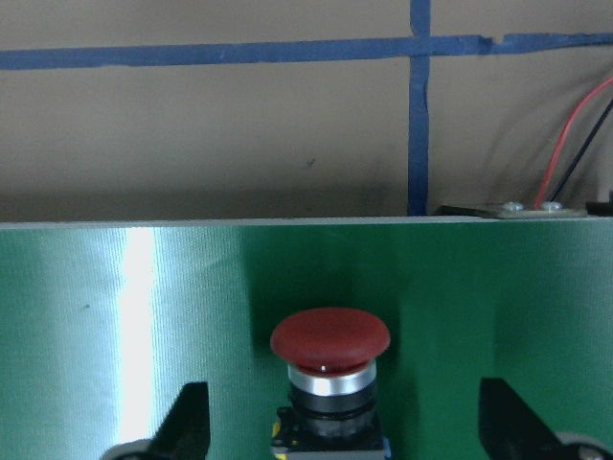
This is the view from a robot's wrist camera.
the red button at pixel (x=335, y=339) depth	0.148 m
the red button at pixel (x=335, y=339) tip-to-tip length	0.041 m
